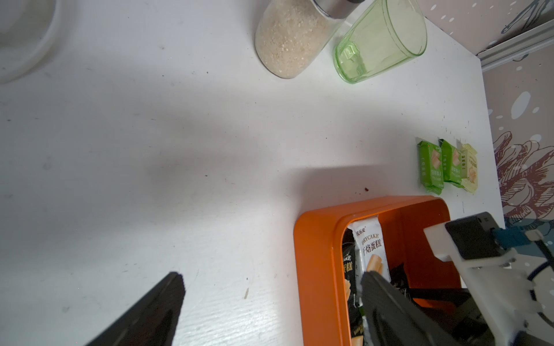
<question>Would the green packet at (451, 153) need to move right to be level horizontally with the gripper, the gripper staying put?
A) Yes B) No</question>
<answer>B</answer>
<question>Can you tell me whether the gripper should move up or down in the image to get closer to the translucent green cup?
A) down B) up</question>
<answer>B</answer>
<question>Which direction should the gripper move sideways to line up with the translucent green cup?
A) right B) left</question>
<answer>A</answer>
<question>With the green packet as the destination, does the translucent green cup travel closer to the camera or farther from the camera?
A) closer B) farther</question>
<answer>B</answer>
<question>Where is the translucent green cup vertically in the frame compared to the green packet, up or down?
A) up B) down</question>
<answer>A</answer>
